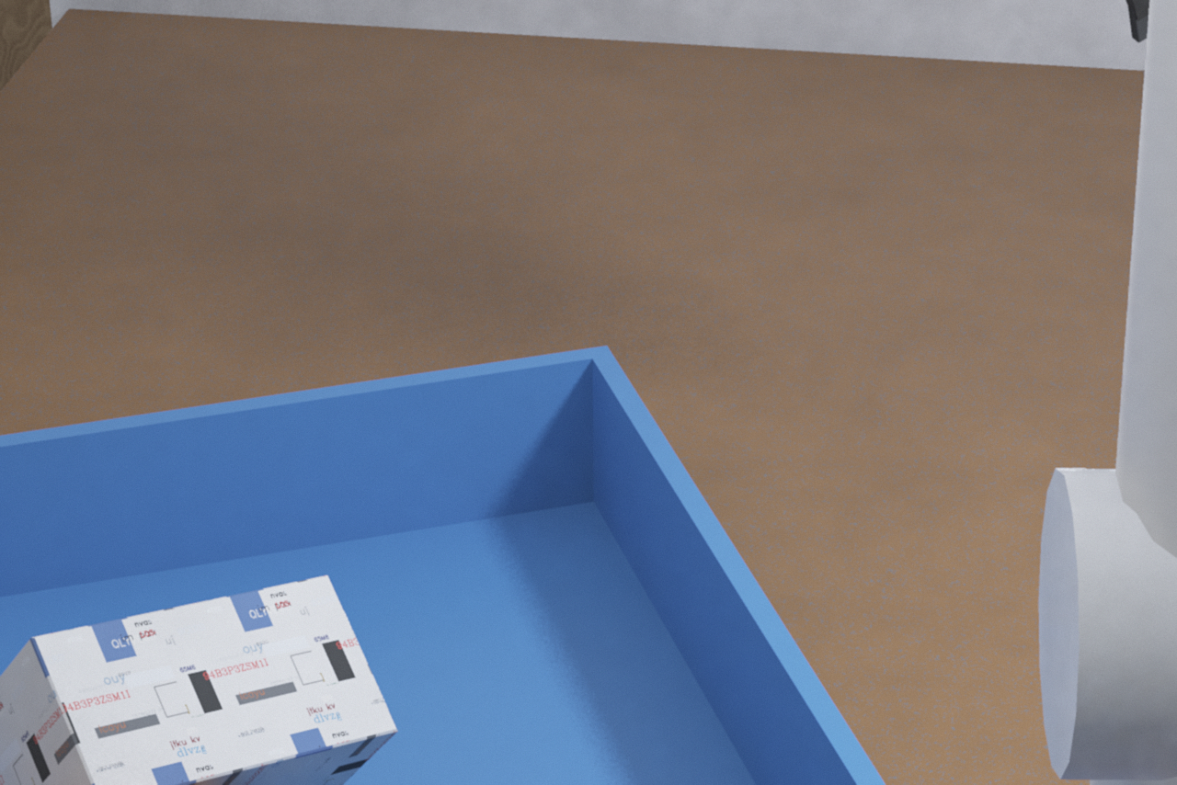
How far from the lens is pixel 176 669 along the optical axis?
106.1cm

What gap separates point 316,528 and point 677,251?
1.080 ft

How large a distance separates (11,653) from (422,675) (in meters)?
0.170

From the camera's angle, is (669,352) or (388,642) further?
(669,352)

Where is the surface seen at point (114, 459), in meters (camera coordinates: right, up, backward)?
(-0.197, -0.028, -1.276)

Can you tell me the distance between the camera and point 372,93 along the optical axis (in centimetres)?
175.3

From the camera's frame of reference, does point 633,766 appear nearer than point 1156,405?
No

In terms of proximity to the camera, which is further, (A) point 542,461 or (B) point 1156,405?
(A) point 542,461

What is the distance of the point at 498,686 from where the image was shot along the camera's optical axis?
4.041ft

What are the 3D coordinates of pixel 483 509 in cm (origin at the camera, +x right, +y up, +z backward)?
(-4.6, -5.1, -134.0)

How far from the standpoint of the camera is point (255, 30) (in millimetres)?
1835

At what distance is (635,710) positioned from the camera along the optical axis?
121.6 cm

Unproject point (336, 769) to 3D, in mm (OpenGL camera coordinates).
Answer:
(-91, -136, -1106)

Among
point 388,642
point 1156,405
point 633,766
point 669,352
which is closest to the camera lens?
point 1156,405

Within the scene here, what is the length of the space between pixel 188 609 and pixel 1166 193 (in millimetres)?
387

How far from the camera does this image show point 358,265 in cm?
156.4

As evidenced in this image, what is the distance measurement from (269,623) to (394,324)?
43.3 cm

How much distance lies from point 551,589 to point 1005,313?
0.334 metres

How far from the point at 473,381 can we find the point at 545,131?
0.422m

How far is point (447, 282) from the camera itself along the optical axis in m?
1.547

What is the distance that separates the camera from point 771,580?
4.277 ft

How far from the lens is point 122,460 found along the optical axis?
127.7cm

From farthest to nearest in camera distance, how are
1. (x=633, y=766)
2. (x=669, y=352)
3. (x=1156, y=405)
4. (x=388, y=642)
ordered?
(x=669, y=352)
(x=388, y=642)
(x=633, y=766)
(x=1156, y=405)
